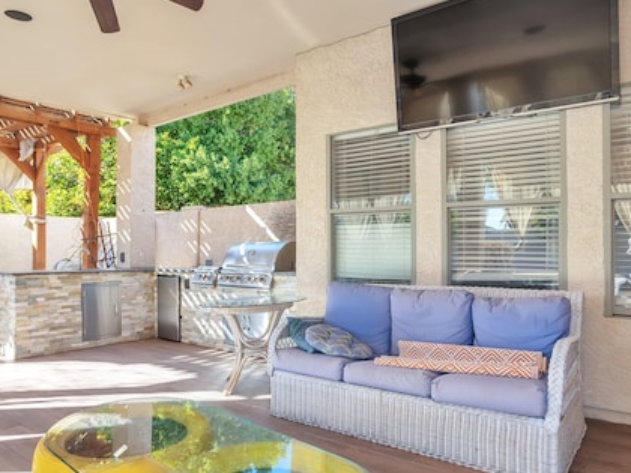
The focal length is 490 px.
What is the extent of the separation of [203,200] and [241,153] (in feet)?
5.21

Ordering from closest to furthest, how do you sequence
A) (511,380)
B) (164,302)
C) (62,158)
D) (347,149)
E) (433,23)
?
(511,380), (433,23), (347,149), (164,302), (62,158)

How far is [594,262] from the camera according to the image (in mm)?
3277

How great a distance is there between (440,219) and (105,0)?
111 inches

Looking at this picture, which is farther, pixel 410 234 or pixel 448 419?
pixel 410 234

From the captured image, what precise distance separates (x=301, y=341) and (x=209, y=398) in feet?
3.37

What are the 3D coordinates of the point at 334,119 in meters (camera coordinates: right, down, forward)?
(0.18, -1.10, 4.62)

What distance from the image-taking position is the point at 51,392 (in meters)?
3.94

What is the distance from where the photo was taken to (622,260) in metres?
3.23

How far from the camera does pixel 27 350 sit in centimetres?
527

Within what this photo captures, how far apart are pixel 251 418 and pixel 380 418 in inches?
40.3

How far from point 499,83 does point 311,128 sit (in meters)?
1.84

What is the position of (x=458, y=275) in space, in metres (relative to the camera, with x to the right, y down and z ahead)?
(1.16, 0.32, 3.91)

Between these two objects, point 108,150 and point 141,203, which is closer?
point 141,203

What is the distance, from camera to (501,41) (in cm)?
353

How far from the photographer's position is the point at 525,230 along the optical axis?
11.9 feet

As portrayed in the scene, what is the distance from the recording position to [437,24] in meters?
3.81

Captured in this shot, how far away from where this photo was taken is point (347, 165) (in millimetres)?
4630

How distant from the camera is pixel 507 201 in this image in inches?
146

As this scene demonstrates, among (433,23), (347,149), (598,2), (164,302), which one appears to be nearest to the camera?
(598,2)

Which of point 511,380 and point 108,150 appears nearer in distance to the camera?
point 511,380

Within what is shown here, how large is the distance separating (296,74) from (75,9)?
1.98 m

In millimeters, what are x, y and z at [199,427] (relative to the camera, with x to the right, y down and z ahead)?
(-509, 836, 2091)
